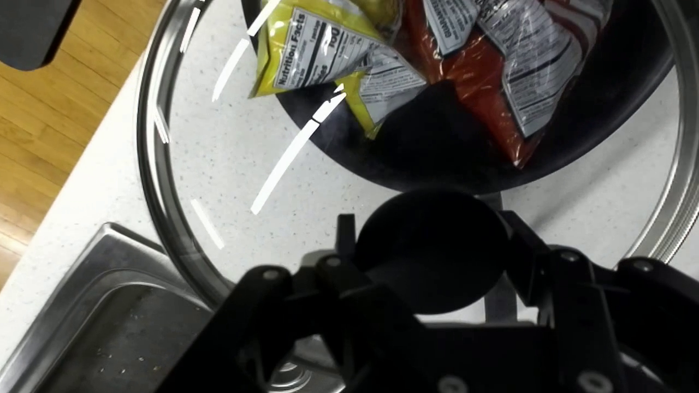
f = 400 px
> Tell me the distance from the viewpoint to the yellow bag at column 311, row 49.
Approx. 8.8 in.
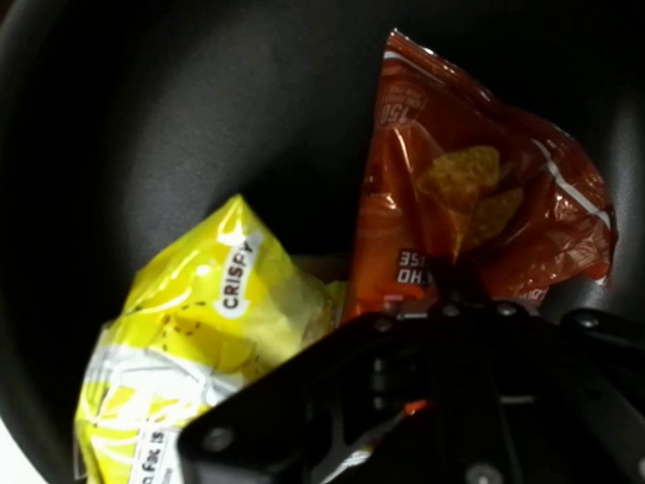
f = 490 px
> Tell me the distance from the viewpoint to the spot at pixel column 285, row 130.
Approx. 7.9 in.
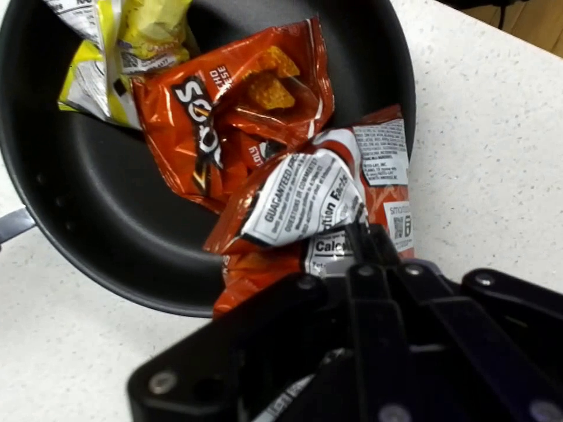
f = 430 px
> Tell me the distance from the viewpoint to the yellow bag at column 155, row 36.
Approx. 10.4 in.
